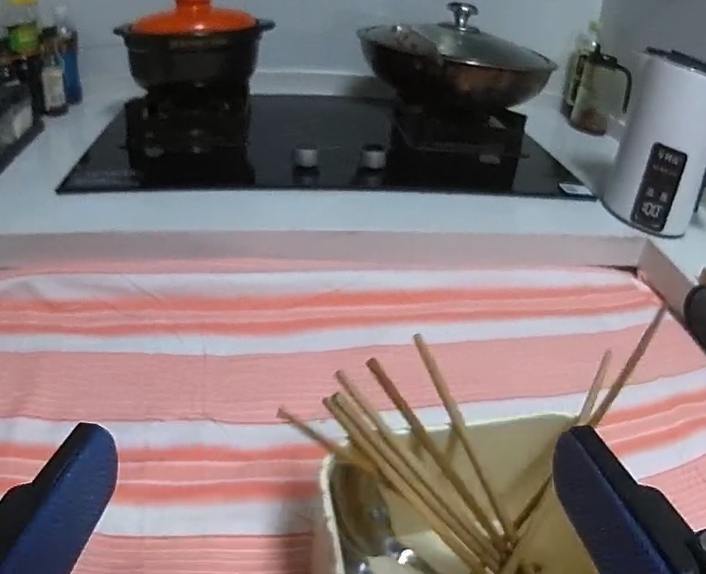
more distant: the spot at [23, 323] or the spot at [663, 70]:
spot at [663, 70]
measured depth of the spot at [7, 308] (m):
0.483
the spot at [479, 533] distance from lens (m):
0.274
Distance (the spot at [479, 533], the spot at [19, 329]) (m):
0.463
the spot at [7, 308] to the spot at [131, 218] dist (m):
0.176
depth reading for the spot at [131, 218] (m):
0.561
